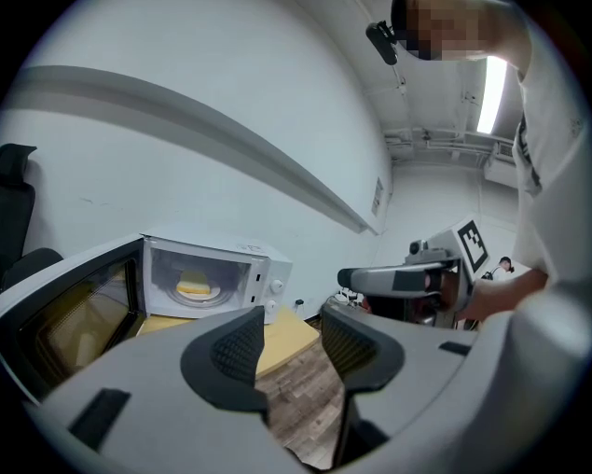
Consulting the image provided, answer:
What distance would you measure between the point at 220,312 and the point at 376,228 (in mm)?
2590

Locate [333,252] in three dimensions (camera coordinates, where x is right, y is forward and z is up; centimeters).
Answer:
(45.7, 168.3, -18.9)

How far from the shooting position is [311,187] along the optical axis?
1.180 m

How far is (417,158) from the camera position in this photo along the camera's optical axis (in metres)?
2.114

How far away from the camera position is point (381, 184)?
7.039ft

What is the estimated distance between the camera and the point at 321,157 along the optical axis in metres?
0.954

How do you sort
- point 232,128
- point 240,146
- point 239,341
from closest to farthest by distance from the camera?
1. point 239,341
2. point 232,128
3. point 240,146

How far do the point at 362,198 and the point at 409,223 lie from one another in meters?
1.553

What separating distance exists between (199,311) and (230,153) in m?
0.767

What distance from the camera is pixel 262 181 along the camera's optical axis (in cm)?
85.5

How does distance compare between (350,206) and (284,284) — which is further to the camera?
(350,206)

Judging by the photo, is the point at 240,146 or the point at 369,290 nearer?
the point at 369,290

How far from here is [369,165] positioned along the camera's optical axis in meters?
1.636

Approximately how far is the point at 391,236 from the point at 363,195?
148.4cm

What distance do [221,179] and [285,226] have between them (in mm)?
559

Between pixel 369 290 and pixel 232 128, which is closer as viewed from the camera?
pixel 369 290

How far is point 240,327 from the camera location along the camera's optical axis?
0.081 meters

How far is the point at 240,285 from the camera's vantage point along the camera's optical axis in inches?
19.13

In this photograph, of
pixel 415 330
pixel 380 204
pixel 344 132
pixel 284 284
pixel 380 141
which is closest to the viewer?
pixel 415 330

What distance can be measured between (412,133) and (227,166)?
280.5 cm

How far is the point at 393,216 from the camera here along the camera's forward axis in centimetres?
254.5

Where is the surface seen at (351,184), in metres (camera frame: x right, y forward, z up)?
(0.567, 1.346, 0.546)

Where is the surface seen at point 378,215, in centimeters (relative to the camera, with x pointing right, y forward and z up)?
(149.5, 230.6, 39.7)
